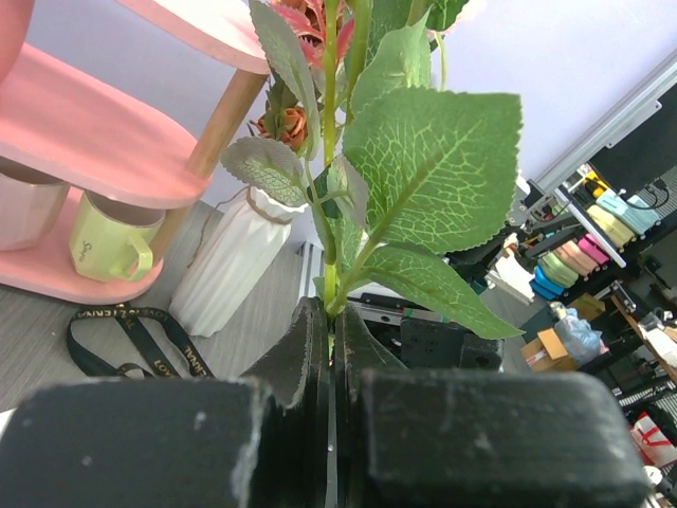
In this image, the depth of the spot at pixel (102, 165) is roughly 38.8cm.
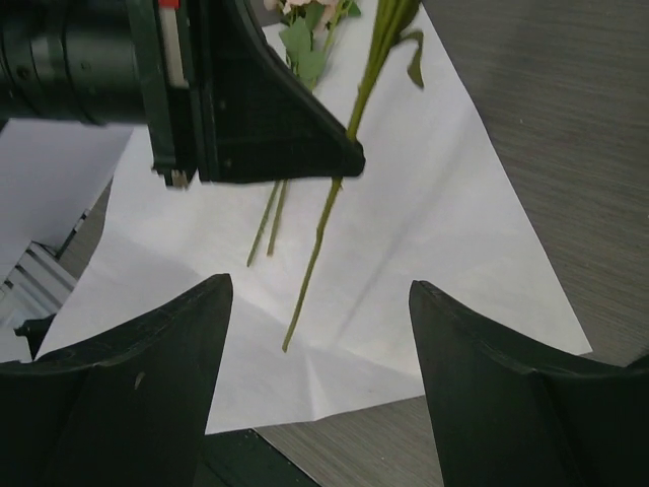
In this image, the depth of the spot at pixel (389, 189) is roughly 45.6cm.
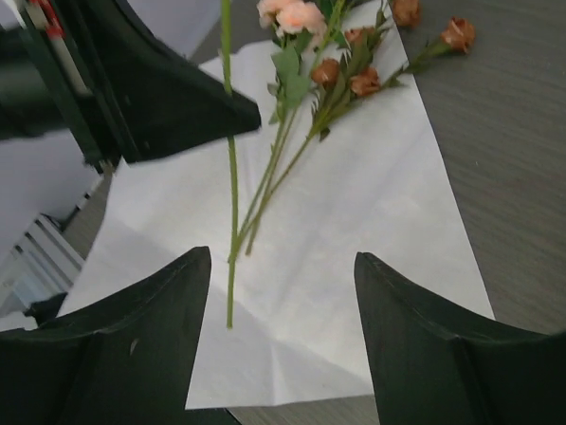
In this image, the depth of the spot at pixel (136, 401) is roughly 8.0cm.
